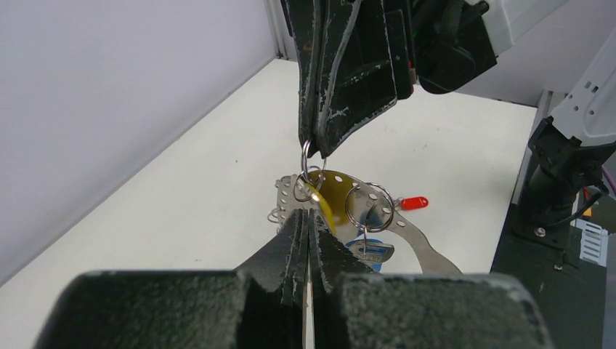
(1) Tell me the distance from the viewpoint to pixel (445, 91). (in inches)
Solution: About 11.2 inches
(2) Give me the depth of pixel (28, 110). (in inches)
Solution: About 20.4 inches
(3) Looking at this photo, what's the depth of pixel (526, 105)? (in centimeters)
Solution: About 71.2 centimeters
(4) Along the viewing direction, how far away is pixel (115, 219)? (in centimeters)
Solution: About 61.0 centimeters
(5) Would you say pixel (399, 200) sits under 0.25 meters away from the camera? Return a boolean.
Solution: False
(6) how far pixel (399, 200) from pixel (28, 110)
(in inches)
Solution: About 25.2 inches
